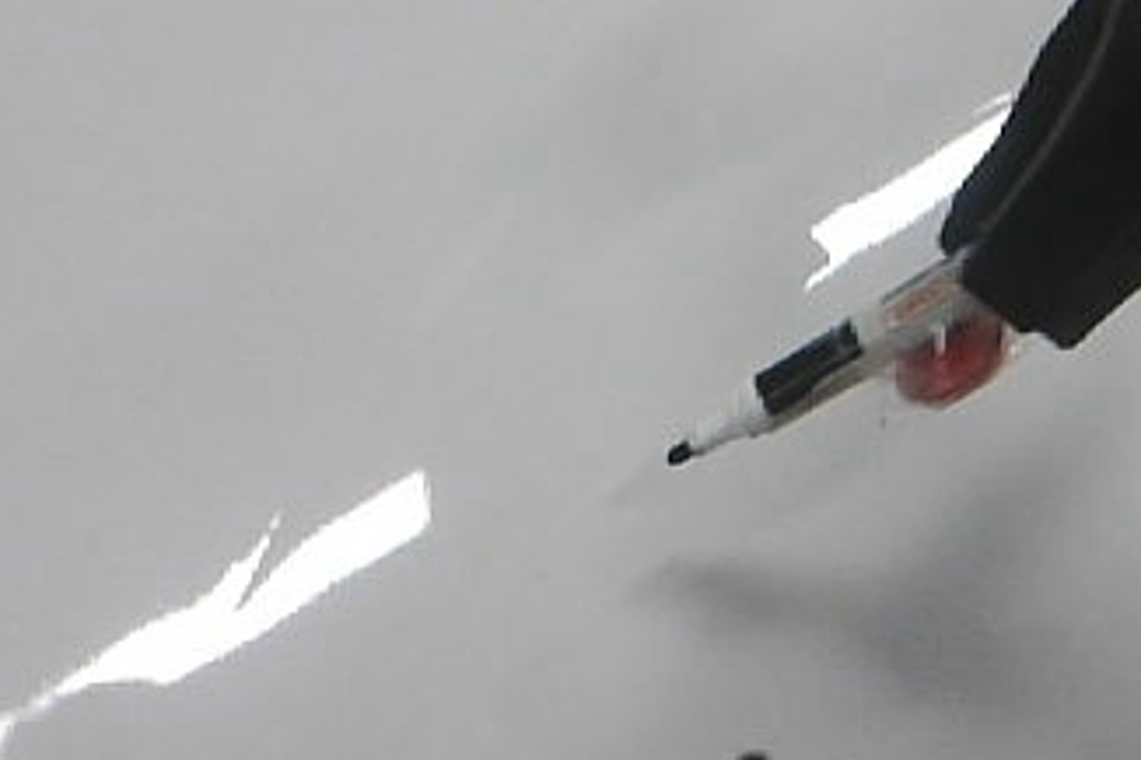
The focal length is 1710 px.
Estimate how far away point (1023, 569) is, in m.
0.500
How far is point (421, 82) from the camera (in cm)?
44.9
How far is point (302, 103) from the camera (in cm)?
43.5
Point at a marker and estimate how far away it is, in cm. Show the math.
Pixel: (932, 299)
Endpoints: (688, 433), (964, 289)
Apparent span = sqrt((964 - 688)^2 + (433 - 289)^2) = 311 px
Physical span ≈ 7.8 cm
Distance = focal length * physical span / apparent span = 1710 * 7.8 / 311 = 42.9 cm
